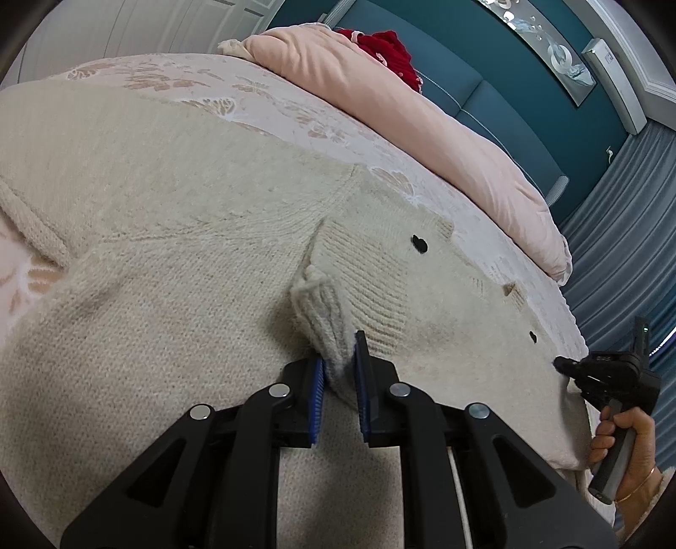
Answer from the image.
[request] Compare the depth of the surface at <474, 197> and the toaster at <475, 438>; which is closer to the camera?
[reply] no toaster in view
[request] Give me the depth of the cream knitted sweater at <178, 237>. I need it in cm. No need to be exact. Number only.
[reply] 10
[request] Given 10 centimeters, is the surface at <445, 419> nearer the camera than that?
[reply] yes
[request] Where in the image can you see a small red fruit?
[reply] not in frame
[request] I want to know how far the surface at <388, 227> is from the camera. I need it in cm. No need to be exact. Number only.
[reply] 21
